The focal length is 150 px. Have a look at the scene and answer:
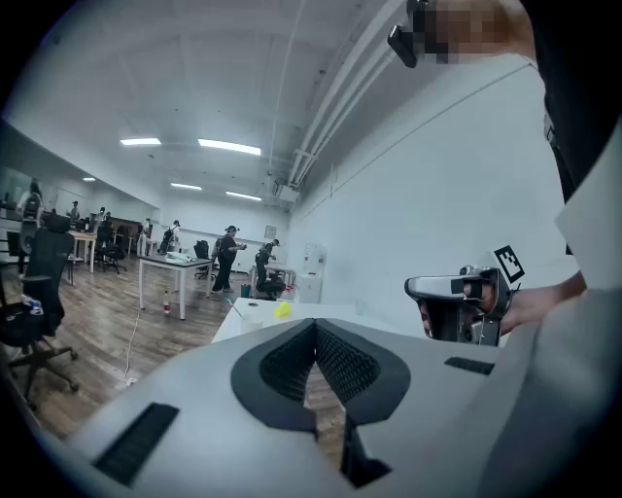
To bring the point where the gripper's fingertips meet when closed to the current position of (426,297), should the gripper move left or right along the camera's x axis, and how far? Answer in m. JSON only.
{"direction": "right", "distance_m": 0.135}

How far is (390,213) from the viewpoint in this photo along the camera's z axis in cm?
106.1

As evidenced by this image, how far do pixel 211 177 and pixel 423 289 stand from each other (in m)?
5.949

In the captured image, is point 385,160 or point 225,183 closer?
point 385,160

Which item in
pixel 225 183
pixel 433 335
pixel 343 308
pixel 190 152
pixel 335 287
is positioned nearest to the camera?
pixel 433 335

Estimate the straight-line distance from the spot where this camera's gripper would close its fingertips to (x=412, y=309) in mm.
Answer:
925

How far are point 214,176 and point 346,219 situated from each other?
4.995 m

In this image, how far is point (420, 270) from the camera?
75.5 cm

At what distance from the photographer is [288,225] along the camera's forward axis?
5894 mm

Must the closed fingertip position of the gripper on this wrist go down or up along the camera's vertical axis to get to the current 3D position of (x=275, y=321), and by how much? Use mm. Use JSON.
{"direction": "down", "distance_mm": 312}

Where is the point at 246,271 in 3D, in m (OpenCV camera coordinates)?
(-2.635, 0.939, 5.454)

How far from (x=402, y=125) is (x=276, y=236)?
537.3 centimetres

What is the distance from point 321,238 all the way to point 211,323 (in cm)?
203.9

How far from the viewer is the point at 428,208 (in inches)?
29.77

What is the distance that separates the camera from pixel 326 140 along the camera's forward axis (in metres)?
1.783

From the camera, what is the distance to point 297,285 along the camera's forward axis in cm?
205.0

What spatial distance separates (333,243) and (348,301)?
780 mm

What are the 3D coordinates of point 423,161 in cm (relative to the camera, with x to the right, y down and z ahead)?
(76.6, -60.1, 79.3)

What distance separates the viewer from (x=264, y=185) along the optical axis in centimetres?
478.9

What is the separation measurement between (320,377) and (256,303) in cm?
90.3

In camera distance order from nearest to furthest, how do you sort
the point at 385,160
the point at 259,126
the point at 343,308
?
the point at 343,308 → the point at 385,160 → the point at 259,126

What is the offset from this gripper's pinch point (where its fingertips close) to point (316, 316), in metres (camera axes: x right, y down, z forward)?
(0.010, 0.344, 0.694)

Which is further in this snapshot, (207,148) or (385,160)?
(207,148)

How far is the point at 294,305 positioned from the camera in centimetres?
96.7

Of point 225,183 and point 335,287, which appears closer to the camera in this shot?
point 335,287

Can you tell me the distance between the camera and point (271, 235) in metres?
5.698

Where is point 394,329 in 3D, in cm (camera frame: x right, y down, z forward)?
(44.6, 44.8, 68.9)
